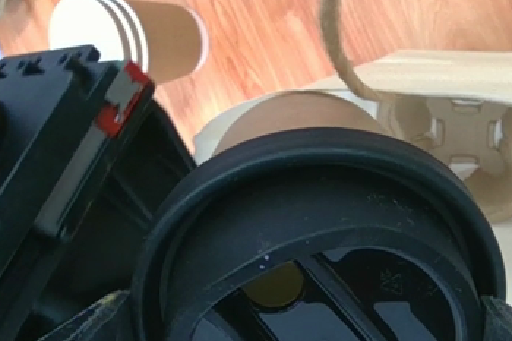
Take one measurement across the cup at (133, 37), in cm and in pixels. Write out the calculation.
Real size ≈ 13.9 cm
Opposite edges: (49, 23), (208, 50)
Size in pixels = √((208 - 49)² + (50 - 23)²) = 161 px
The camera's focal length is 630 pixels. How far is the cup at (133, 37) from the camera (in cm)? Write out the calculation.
Depth = focal length · real size / size in pixels = 630 · 13.9 / 161 = 54.4 cm
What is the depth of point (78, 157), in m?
0.15
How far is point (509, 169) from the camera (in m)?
0.41
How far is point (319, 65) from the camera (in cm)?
53.5
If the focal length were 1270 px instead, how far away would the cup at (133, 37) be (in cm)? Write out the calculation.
Depth = focal length · real size / size in pixels = 1270 · 13.9 / 161 = 109.6 cm
